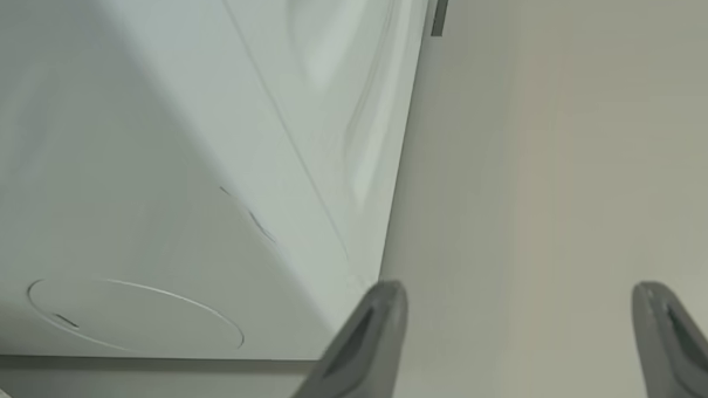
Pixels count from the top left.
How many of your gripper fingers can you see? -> Two
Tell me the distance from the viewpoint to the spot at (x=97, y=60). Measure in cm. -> 20.1
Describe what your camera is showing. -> A smooth, glossy white object with a thin oval outline on it fills the left side, next to a plain greyish-beige surface, with grey gripper fingers at the bottom.
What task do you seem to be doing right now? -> I can't tell what the task is, as nothing is being held and I only see a smooth white object nearby.
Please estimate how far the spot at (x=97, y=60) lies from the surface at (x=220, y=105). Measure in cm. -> 4.1
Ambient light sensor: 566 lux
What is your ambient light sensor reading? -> 566 lux
